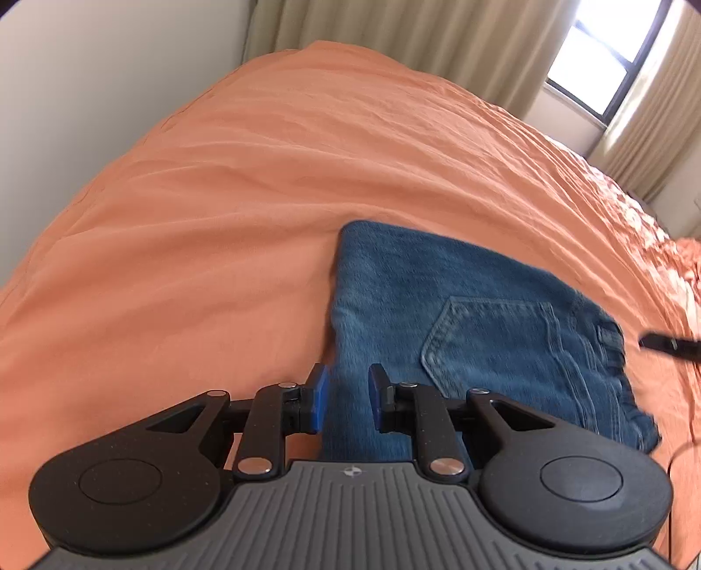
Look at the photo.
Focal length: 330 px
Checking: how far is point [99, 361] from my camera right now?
16.7cm
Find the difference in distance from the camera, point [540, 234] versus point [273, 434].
31.5cm
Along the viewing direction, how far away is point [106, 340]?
17.5cm
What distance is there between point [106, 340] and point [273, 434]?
17.5cm
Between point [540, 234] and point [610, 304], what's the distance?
17.0cm
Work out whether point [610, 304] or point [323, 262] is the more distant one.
point [610, 304]
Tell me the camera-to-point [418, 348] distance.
21.1cm
